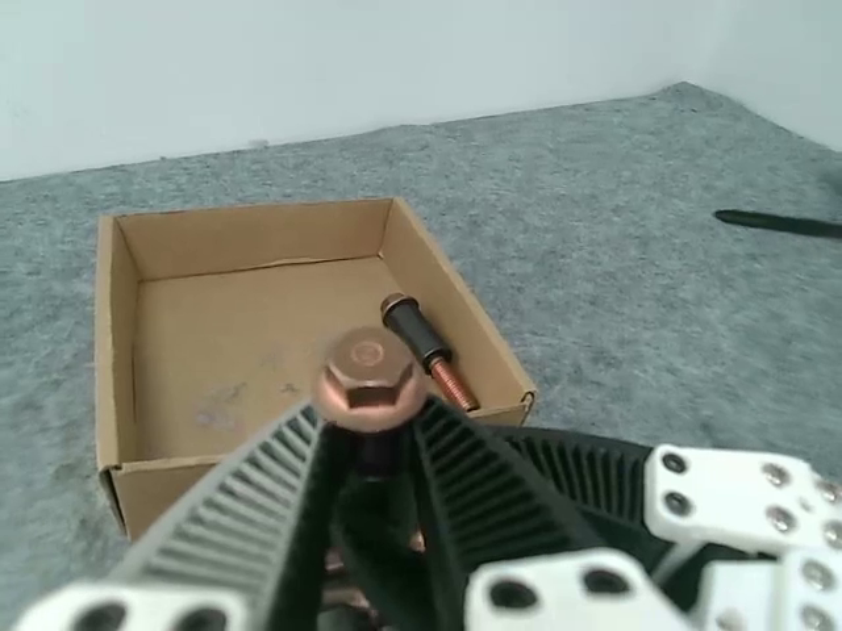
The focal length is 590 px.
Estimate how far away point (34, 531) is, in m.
0.220
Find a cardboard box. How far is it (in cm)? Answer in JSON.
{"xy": [224, 303], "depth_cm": 33.1}
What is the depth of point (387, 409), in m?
0.113
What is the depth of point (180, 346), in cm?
30.6
